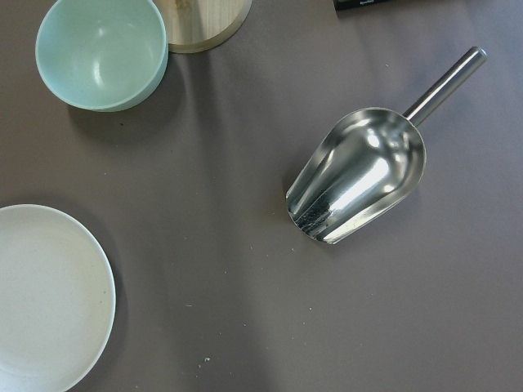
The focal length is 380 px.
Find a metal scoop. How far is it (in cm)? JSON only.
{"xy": [368, 163], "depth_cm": 37.3}
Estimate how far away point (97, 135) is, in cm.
42.5
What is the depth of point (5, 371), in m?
0.394
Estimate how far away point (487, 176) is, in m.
0.394
